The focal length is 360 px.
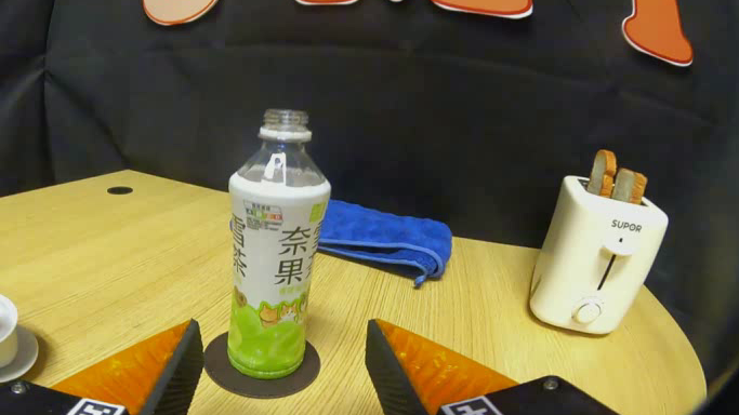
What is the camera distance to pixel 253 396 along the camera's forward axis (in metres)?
0.219

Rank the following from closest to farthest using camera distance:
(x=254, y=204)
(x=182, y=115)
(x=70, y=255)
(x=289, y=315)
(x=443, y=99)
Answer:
(x=254, y=204)
(x=289, y=315)
(x=70, y=255)
(x=443, y=99)
(x=182, y=115)

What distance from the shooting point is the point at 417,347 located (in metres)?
0.127

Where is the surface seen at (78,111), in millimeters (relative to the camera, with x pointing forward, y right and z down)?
(660, -767, -287)

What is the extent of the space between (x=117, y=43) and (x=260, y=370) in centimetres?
82.1

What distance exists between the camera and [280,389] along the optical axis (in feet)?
0.761

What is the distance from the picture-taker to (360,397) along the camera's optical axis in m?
0.237

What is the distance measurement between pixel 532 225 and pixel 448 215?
14.3 centimetres

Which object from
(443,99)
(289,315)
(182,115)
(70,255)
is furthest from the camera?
(182,115)

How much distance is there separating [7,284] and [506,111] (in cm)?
69.9

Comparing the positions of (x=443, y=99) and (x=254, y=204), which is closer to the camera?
(x=254, y=204)

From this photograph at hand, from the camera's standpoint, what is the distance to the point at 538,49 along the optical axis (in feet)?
1.315

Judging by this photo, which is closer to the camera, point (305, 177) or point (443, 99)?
point (305, 177)

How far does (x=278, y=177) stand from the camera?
0.581 ft

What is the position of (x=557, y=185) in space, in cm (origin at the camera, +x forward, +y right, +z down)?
(47.6, 29.1, -3.0)

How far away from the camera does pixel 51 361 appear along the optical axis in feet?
0.568

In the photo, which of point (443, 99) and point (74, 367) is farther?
point (443, 99)

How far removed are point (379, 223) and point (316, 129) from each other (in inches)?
7.65

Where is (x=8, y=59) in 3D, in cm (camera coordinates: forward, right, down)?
(46.4, -94.3, -44.8)

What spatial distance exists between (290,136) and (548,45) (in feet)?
1.390

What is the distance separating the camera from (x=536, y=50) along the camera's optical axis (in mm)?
402

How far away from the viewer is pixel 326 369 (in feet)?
0.863

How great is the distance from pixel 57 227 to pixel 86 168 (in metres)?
0.484
